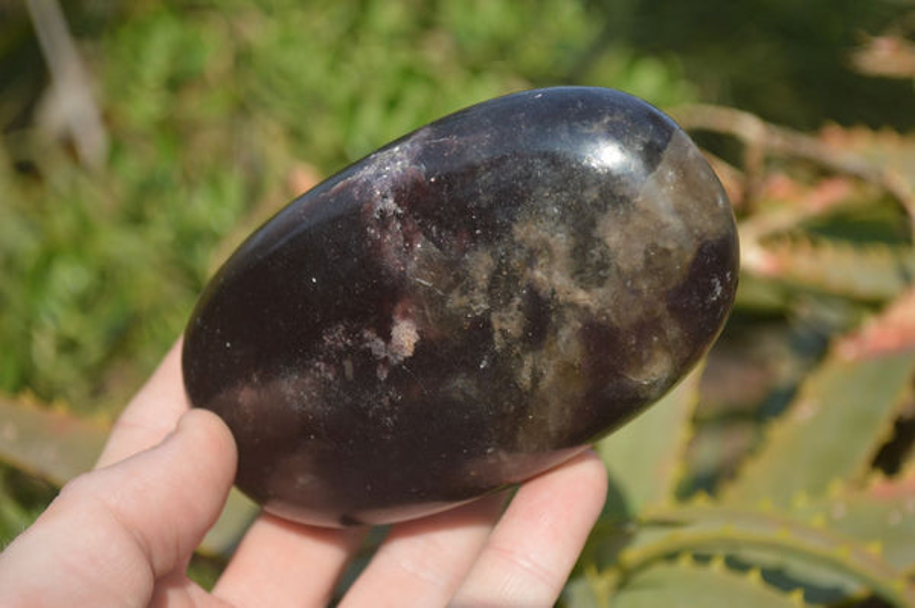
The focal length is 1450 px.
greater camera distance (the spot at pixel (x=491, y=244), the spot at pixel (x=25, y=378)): spot at pixel (x=25, y=378)
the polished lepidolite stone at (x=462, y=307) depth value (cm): 27.1
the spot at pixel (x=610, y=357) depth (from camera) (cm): 27.1
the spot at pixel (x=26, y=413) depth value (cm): 32.9
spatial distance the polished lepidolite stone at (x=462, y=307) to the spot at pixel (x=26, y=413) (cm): 11.7
